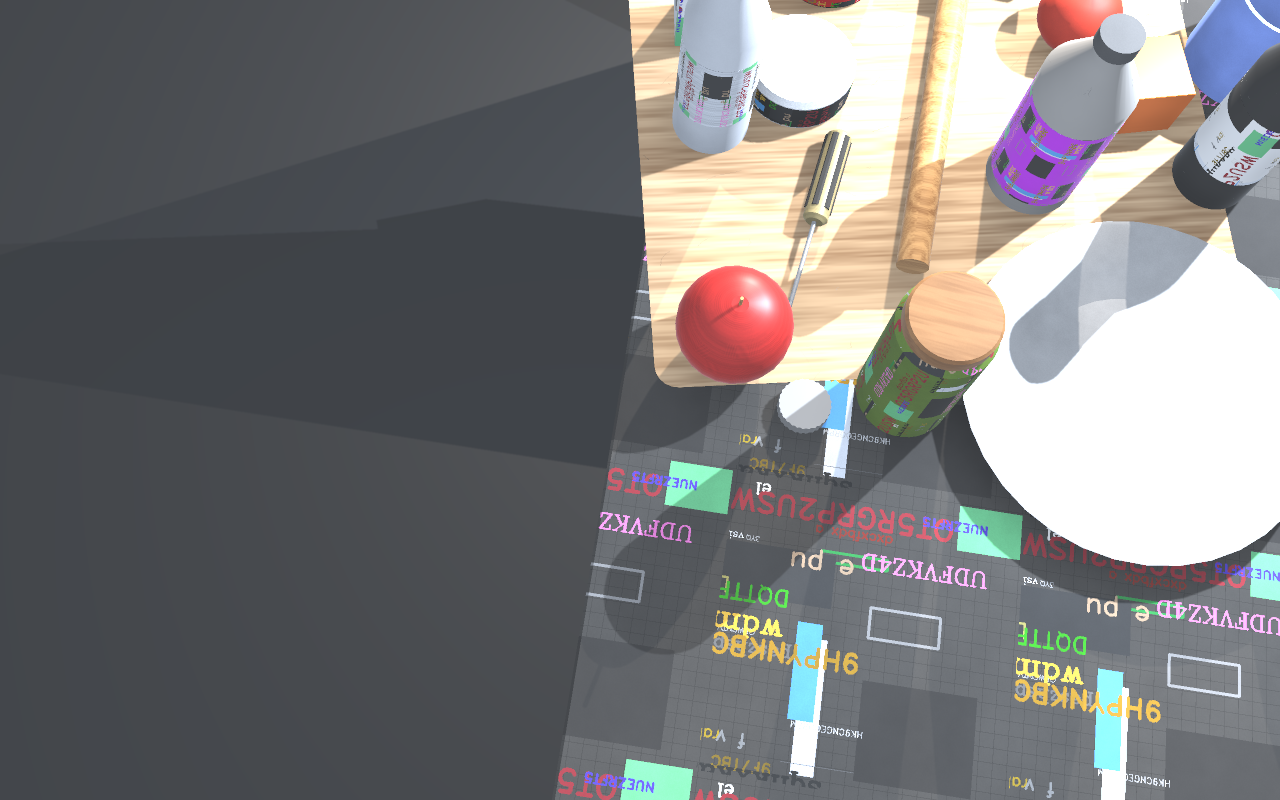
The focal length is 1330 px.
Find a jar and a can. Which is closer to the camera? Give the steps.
Jar: pixel (930, 353), depth ≈ 82.3 cm
Can: pixel (804, 72), depth ≈ 101.8 cm
Comparison: 82.3 < 101.8
Closer: jar
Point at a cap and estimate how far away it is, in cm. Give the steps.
Pixel: (804, 406)
Opposite edges: (780, 394), (827, 418)
Span in pixels = sqrt((827 - 780)^2 + (418 - 394)^2) = 53 px
Physical span ≈ 3.8 cm
Distance = focal length * physical span / span in pixels = 1330 * 3.8 / 53 = 95.4 cm
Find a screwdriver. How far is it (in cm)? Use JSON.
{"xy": [824, 188], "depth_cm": 100.4}
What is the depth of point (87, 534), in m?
1.644
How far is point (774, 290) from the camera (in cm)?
92.4
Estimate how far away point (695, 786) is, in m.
0.883
